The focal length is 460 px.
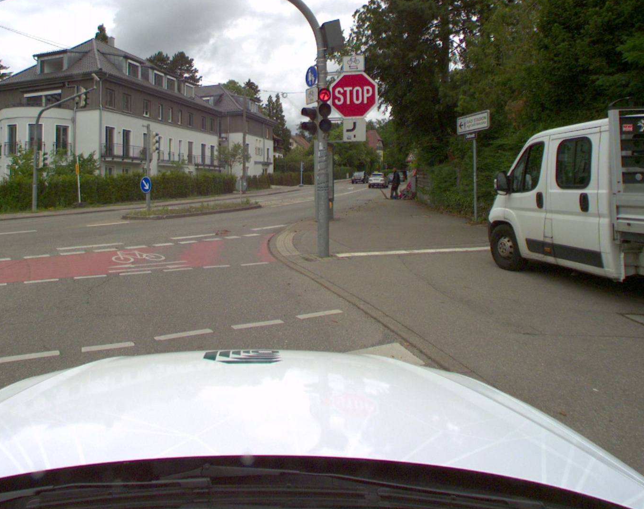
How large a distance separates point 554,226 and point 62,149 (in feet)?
106

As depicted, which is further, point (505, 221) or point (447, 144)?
point (447, 144)

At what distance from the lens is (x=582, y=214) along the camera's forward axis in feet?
20.8

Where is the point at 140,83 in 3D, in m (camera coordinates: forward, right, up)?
(35.33, -15.39, 14.03)

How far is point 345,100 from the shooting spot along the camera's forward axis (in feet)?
29.0

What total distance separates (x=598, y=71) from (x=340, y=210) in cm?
1208

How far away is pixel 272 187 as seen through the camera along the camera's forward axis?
50181 mm

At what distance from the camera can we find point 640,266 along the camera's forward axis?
19.9 ft

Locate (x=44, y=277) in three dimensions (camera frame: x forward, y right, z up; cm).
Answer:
(660, -428, -40)

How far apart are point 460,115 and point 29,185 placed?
21.9 metres

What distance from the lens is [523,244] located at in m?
7.63

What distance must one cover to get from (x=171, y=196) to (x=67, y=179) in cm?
820

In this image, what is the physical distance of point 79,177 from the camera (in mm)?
29088

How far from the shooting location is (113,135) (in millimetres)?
33833

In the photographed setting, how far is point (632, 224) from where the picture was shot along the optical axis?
18.1ft

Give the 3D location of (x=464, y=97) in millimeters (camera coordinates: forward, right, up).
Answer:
(16218, 4693, 5303)

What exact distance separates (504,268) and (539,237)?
3.44ft

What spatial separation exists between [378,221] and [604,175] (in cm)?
914

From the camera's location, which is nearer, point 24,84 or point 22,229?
point 22,229

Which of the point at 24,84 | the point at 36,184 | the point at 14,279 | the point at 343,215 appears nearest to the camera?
the point at 14,279

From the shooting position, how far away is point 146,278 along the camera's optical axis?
6.90 meters

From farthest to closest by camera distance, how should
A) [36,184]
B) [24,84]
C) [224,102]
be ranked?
1. [224,102]
2. [24,84]
3. [36,184]

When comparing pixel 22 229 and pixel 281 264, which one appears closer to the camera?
pixel 281 264
